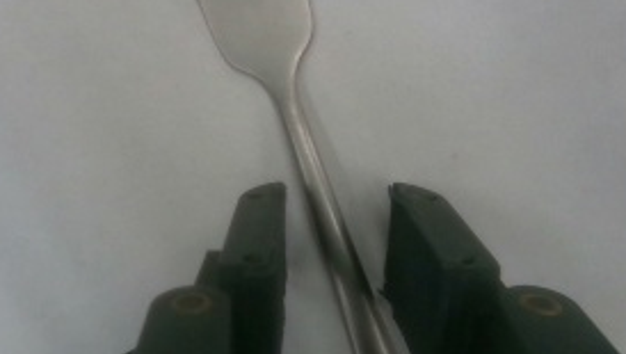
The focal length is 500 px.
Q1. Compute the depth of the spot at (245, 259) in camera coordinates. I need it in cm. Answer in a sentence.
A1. The distance from the camera to the spot at (245, 259) is 7.3 cm.

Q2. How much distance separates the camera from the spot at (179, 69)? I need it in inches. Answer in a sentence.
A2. In camera coordinates, the spot at (179, 69) has a depth of 4.6 in.

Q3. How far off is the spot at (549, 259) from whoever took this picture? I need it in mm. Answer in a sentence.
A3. In this image, the depth of the spot at (549, 259) is roughly 112 mm.

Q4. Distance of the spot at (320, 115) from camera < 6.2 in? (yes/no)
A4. yes

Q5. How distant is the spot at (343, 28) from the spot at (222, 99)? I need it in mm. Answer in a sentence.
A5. The distance from the spot at (222, 99) to the spot at (343, 28) is 32 mm.

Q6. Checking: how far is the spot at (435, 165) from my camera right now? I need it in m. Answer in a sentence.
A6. From the lens, the spot at (435, 165) is about 0.113 m away.

